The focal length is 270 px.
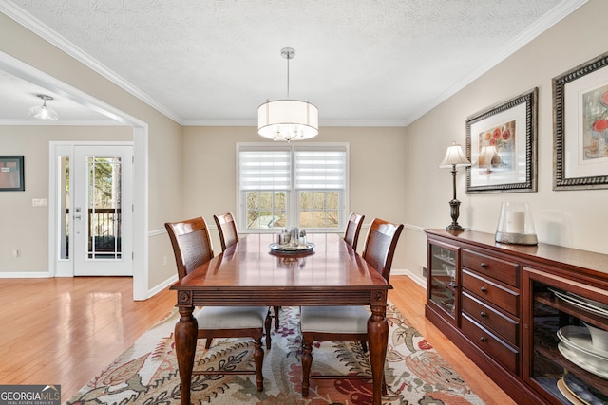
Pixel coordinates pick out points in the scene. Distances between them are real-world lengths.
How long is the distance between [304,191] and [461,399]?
10.6 ft

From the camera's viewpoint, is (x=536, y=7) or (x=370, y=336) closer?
(x=370, y=336)

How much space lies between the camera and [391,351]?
2.16 m

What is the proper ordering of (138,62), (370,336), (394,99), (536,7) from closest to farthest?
(370,336) → (536,7) → (138,62) → (394,99)

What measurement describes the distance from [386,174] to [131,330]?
386 cm

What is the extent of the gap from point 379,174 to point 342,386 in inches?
128

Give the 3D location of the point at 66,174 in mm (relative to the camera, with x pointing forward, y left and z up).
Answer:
(4188, 3723, 431)

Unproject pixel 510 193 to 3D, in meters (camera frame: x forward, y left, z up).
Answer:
(2.26, -1.74, 0.07)

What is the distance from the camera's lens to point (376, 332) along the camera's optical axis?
4.44 feet

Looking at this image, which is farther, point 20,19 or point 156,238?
point 156,238

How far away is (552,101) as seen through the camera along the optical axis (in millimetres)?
1853

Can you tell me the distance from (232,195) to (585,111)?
3.96 m

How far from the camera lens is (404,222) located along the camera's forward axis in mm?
4406

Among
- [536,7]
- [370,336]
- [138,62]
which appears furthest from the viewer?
[138,62]

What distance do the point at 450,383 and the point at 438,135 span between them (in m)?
2.74

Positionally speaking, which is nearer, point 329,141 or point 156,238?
point 156,238

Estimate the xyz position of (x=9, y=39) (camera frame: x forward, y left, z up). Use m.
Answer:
(1.79, 1.97, 1.09)

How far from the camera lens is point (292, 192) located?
436cm

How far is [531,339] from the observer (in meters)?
1.54

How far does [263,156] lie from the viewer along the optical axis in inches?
171

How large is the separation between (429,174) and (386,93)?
124 centimetres

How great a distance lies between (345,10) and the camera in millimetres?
1806

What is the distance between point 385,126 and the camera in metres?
4.35
